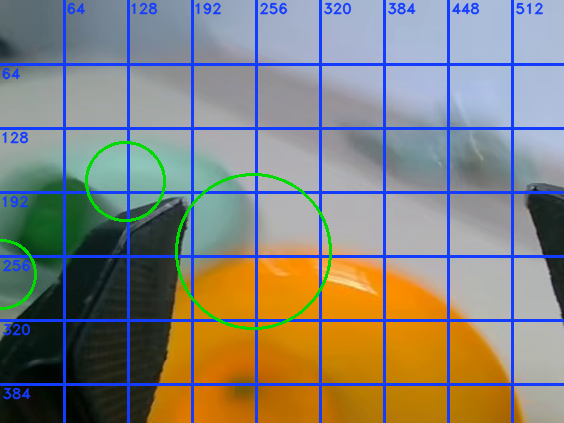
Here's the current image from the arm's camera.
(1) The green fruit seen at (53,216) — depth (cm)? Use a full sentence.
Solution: The estimated depth of the green fruit seen at (53,216) from the camera is 32.3 centimetres.
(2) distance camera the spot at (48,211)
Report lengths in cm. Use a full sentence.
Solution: The estimated depth of the spot at (48,211) from the camera is 32.5 centimetres.
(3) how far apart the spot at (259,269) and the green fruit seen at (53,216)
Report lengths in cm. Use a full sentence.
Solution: The spot at (259,269) and the green fruit seen at (53,216) sit about 13.7 centimetres from each other.
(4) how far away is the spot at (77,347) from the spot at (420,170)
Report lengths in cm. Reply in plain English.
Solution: Straight-line distance, the spot at (420,170) to the spot at (77,347): 47.4 centimetres.
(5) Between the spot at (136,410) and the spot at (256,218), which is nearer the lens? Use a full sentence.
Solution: Looking at the spot at (256,218) and the spot at (136,410), the camera sits closer to the spot at (136,410).
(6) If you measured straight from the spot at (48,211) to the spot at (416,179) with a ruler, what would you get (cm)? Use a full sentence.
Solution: Measured point to point, the spot at (48,211) and the spot at (416,179) are 32.8 centimetres apart.
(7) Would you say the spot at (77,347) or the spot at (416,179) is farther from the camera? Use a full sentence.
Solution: In terms of distance to the camera, between the spot at (77,347) and the spot at (416,179) the larger belongs to the spot at (416,179).
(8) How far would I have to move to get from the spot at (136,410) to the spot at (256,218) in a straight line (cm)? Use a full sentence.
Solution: The distance of the spot at (136,410) from the spot at (256,218) is about 32.2 centimetres.
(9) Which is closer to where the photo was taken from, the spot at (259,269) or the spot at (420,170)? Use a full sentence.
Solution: Comparing the spot at (259,269) and the spot at (420,170), the smaller distance from the camera belongs to the spot at (259,269).
